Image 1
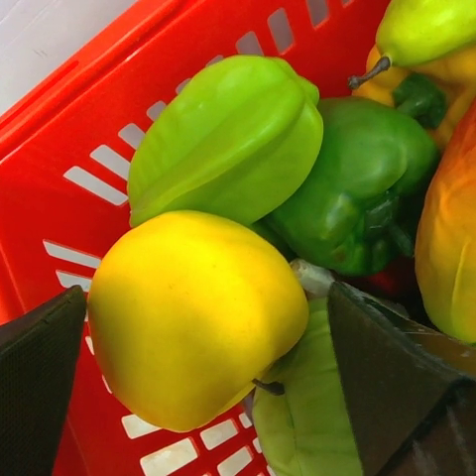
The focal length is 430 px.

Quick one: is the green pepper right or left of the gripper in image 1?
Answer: right
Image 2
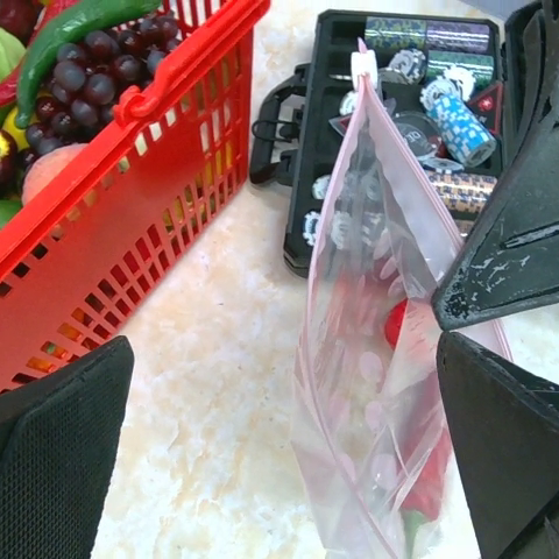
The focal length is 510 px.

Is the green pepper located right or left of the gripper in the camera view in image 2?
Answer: left
